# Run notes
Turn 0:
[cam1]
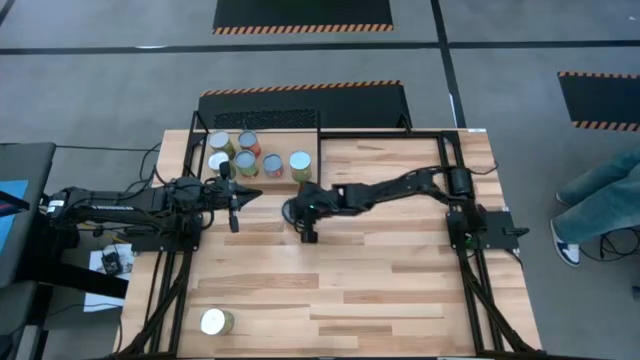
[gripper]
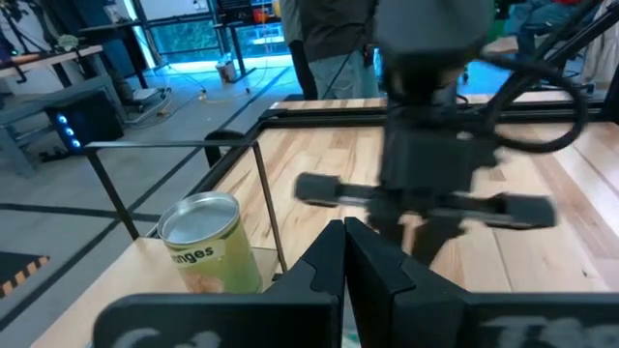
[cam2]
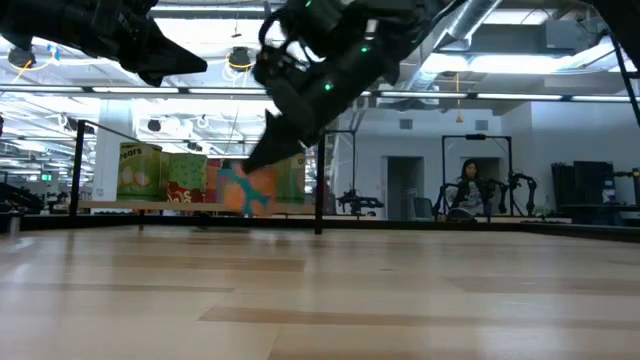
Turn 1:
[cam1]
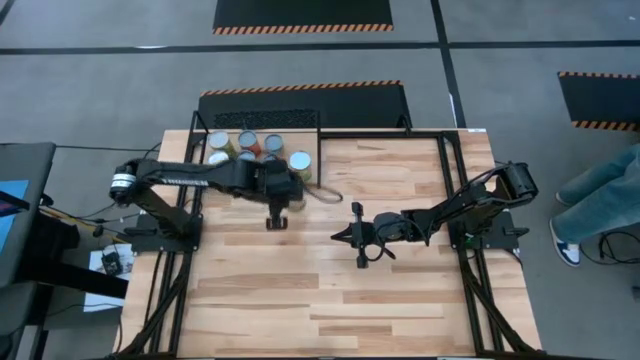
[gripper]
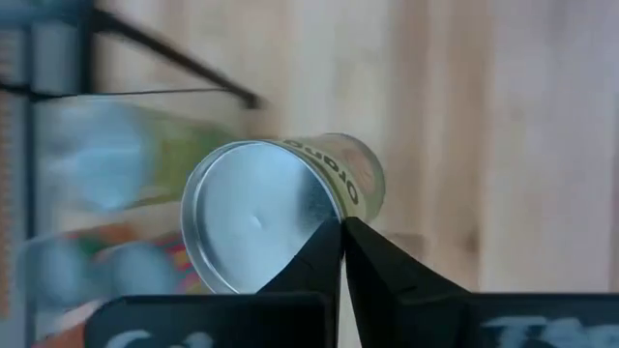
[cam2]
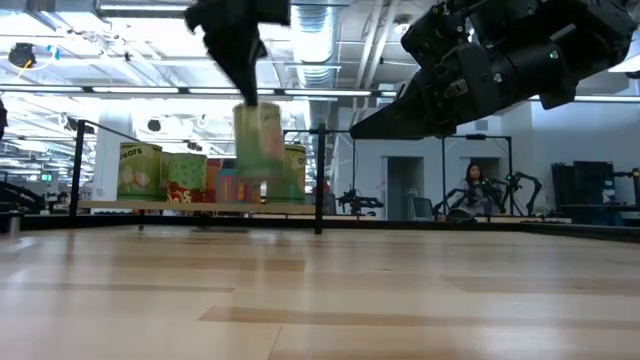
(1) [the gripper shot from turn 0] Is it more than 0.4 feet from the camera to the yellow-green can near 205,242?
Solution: yes
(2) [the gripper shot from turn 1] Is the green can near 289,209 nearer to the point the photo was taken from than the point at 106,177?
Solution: yes
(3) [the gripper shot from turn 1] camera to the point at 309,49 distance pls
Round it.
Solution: About 1 foot.
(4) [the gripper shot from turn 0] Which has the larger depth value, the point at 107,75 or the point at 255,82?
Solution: That would be the point at 255,82.
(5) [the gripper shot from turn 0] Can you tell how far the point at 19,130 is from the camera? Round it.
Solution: The depth is 10 feet.
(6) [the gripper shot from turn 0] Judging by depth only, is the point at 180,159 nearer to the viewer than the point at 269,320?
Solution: no
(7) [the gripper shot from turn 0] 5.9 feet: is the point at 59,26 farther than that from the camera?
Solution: yes
